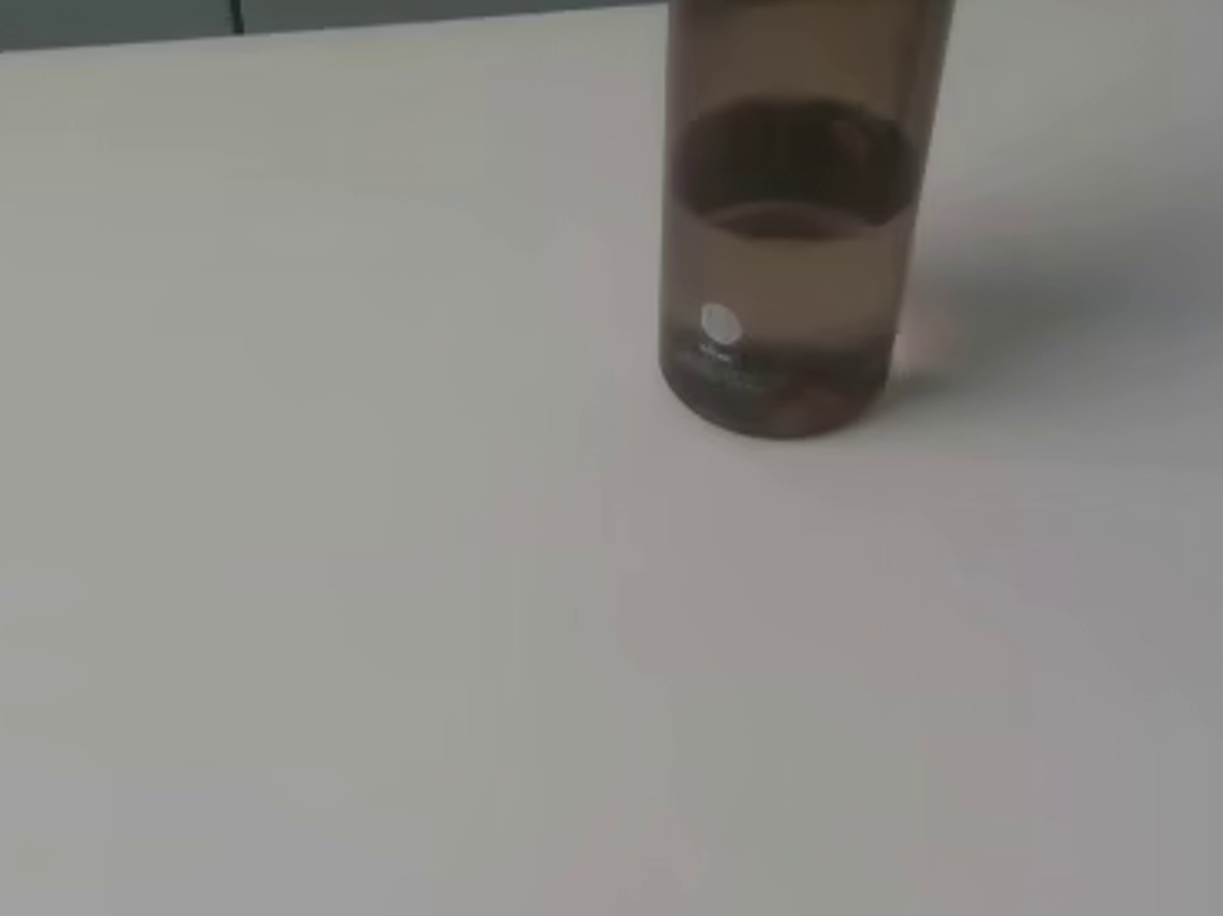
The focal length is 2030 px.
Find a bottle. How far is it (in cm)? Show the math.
Pixel: (806, 8)
Edge pixels: (666, 161), (920, 175)
Apparent size = √((920 − 666)² + (175 − 161)²) = 254 px
True size ≈ 5.7 cm
Distance = focal length × true size ÷ apparent size = 2030 × 5.7 ÷ 254 = 45.6 cm
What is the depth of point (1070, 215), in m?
0.557
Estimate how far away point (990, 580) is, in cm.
47.2
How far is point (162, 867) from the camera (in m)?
0.429
